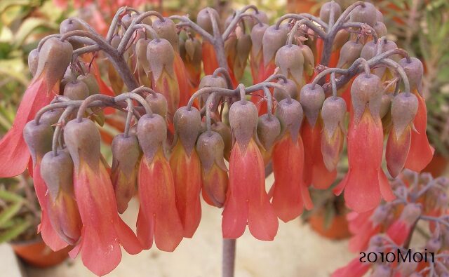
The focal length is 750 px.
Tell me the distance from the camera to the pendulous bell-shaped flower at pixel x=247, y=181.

I'd say 0.188 metres.

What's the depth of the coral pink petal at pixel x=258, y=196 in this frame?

Roughly 0.189 metres from the viewpoint.

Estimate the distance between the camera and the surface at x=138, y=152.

It's about 0.182 metres away.

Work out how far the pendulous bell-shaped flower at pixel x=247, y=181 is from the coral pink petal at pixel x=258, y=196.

0.005 metres

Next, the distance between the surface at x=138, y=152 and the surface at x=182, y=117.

The distance is about 0.014 metres.

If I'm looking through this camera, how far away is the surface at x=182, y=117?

Depth: 0.183 metres.

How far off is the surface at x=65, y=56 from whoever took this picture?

The surface at x=65, y=56 sits about 0.180 metres away.

